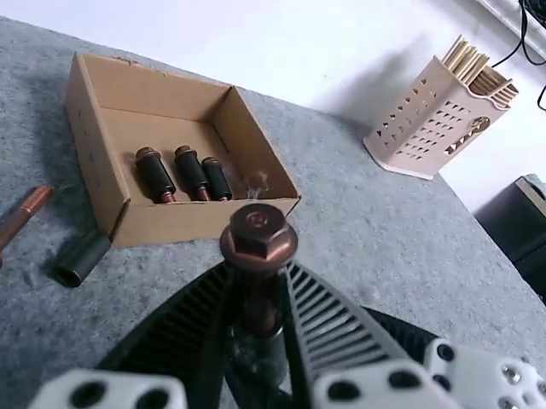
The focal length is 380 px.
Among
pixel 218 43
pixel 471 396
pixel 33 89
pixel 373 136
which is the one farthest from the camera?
pixel 373 136

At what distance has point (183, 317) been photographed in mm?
96

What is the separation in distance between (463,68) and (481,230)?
0.256 meters

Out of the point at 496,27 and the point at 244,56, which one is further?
the point at 496,27

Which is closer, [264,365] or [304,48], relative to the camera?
[264,365]

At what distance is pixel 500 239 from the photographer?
1160 millimetres

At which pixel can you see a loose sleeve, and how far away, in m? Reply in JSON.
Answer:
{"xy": [81, 260], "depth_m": 0.228}

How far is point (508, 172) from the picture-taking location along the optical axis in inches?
38.52

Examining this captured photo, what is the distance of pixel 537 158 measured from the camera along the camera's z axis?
98.3cm

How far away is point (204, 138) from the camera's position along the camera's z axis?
0.395 m

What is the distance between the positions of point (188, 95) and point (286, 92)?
21.4cm

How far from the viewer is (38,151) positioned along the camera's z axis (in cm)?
28.2

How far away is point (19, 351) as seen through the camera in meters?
0.194

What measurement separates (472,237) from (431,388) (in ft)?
1.933

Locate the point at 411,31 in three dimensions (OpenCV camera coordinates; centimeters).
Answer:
(20.1, -25.1, 56.1)

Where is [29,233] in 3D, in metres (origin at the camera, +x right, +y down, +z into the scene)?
(-0.150, 0.018, 0.237)

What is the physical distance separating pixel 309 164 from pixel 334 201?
6.2 centimetres

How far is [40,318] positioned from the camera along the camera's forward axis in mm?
209

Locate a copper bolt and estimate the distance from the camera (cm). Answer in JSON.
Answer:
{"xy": [258, 234], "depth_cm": 9.6}
